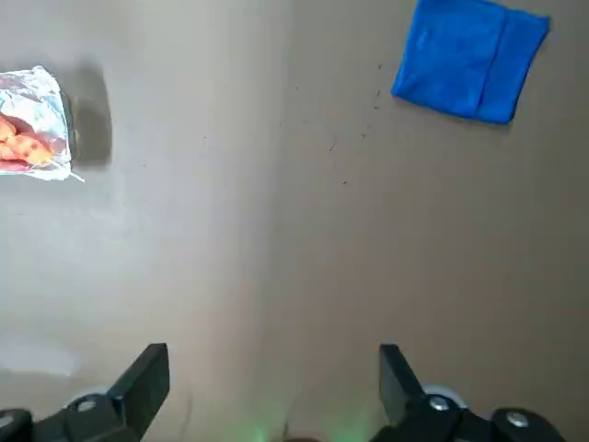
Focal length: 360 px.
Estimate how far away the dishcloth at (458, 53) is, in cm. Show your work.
Actual size ≈ 17.4 cm
Edge pixels: (407, 39), (528, 74)
Size in pixels = √((528 - 407)² + (74 - 39)²) = 126 px
Depth = focal length · actual size / size in pixels = 360 · 17.4 / 126 = 49.7 cm
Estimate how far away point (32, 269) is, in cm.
61.3
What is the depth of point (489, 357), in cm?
60.6
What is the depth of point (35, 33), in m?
0.515
